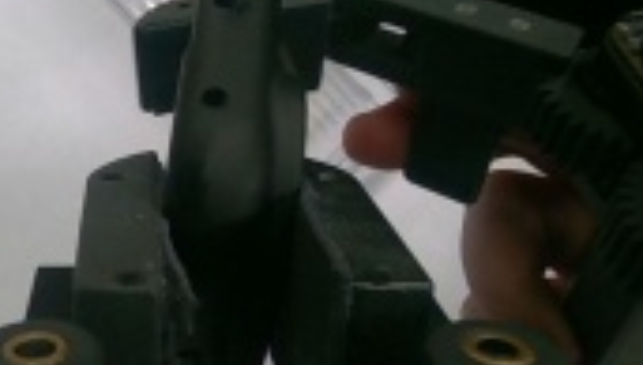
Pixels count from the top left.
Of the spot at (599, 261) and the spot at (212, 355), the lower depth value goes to the spot at (212, 355).
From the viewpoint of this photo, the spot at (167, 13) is 0.173 meters away.
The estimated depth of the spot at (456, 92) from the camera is 0.172 meters.
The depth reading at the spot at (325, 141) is 0.383 meters.
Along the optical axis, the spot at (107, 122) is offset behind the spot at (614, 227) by 0.163 meters.
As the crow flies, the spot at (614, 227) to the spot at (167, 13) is 0.094 meters.
